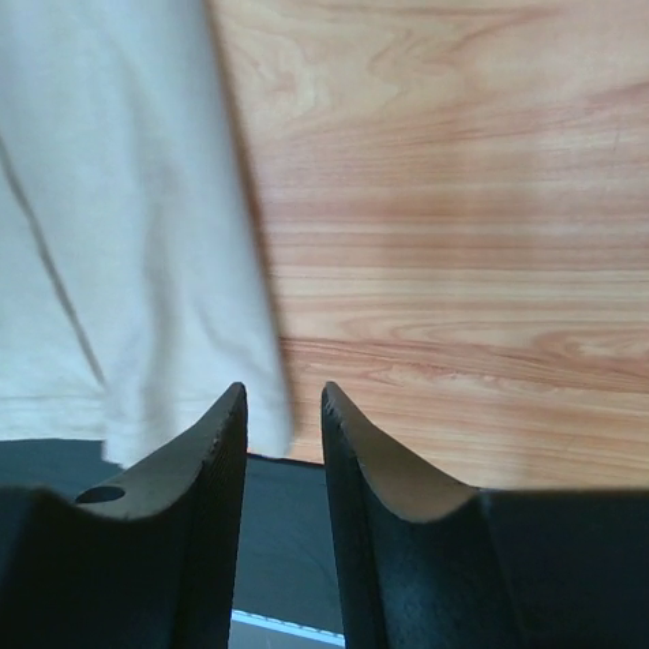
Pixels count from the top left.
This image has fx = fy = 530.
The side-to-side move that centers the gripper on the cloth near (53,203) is 10.5 centimeters left.
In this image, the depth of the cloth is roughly 23.8 centimeters.
